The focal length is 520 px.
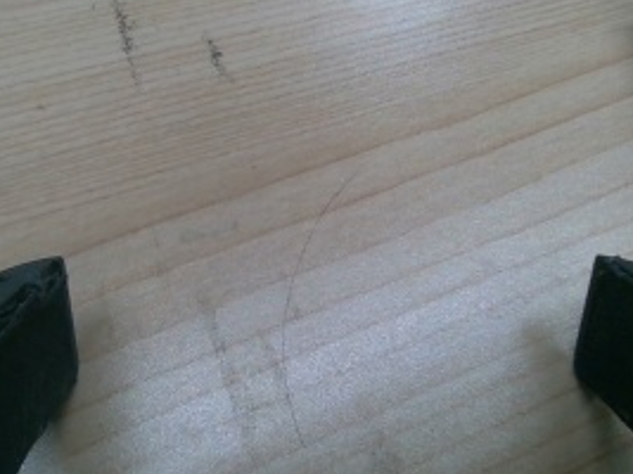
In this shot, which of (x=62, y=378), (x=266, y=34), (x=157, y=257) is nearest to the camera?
(x=62, y=378)

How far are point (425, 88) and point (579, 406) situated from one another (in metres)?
0.078

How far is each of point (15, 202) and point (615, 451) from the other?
0.127 m

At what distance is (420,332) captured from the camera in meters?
0.101

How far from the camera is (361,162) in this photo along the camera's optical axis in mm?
118

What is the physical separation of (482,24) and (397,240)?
7.1 centimetres

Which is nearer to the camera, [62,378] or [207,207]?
[62,378]

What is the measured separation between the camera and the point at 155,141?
11.7 cm

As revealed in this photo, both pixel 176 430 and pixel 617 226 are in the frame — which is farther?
pixel 617 226

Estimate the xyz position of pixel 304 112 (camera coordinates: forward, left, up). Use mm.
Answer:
(124, 3, 30)

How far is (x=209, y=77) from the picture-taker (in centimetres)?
12.8

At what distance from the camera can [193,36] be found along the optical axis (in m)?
0.133

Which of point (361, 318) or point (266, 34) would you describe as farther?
point (266, 34)

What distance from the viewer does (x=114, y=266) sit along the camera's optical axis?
0.103m

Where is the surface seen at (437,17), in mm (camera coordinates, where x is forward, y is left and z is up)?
(142, -32, 59)

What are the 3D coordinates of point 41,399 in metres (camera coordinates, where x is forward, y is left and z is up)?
(0.072, 0.040, -0.024)

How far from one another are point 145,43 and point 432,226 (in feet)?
0.283

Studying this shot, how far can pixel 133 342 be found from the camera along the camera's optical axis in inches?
3.77

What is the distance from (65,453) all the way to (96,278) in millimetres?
33

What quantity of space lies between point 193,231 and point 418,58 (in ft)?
0.241

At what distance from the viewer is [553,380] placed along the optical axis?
0.099 metres

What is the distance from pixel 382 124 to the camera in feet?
0.406

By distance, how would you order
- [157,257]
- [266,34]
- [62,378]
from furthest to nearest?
[266,34] → [157,257] → [62,378]
